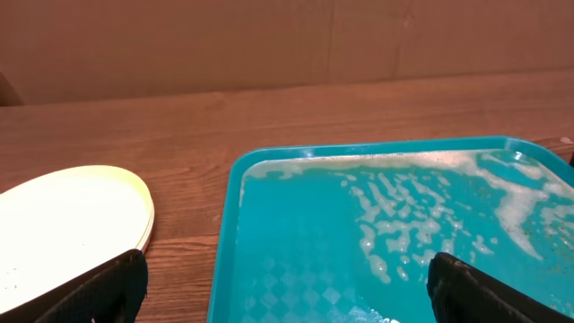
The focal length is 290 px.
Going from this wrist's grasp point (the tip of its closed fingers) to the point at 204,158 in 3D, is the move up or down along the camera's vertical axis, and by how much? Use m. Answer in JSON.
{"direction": "up", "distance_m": 0.040}

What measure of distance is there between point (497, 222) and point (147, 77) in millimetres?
630

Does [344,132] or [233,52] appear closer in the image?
[344,132]

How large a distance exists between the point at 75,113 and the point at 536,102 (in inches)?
33.51

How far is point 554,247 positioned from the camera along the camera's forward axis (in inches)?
10.82

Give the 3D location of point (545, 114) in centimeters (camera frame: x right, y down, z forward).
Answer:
(43.4, -8.1, 48.5)

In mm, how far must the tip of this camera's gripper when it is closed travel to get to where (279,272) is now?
181

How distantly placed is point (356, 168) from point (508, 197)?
172 millimetres

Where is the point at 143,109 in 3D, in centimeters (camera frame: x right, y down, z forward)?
(-27.1, -9.9, 54.4)

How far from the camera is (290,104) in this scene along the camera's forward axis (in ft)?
1.779

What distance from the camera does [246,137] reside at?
453 millimetres

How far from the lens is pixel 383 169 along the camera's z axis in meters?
0.375

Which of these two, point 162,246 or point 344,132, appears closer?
point 162,246

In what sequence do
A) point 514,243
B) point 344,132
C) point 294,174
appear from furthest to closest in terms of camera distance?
point 344,132
point 294,174
point 514,243

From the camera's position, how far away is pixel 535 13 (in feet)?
1.870

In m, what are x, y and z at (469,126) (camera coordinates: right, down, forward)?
(0.289, -0.057, 0.461)

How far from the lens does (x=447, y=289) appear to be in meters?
0.085

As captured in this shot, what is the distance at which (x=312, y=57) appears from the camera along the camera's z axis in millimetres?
583

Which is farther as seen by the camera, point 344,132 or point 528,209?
point 344,132

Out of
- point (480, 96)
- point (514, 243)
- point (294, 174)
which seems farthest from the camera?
point (480, 96)

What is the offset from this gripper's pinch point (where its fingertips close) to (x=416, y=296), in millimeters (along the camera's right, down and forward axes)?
(108, 78, 147)

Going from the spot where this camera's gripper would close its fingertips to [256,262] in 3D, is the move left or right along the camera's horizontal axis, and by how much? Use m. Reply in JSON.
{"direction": "left", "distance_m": 0.028}

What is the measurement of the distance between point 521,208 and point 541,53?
0.512 metres

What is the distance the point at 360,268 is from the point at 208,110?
0.391m

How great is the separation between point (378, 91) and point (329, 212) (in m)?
0.352

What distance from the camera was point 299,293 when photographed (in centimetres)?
24.7

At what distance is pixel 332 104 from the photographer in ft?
1.762
